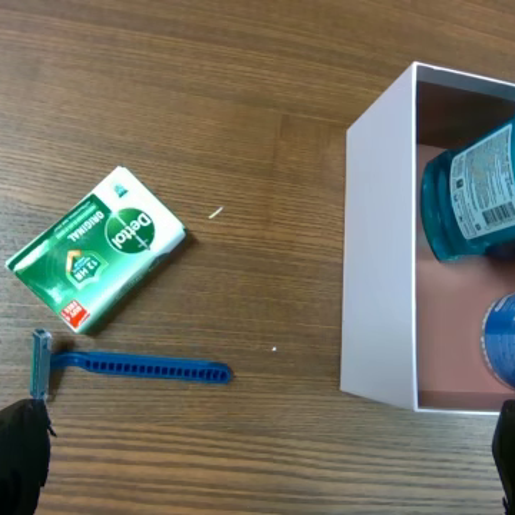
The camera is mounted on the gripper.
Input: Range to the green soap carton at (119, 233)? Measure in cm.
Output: Close to 26.7cm.
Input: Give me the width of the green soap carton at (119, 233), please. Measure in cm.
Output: Looks like 5.4cm.
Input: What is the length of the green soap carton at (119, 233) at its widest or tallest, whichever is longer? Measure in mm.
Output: 84mm.
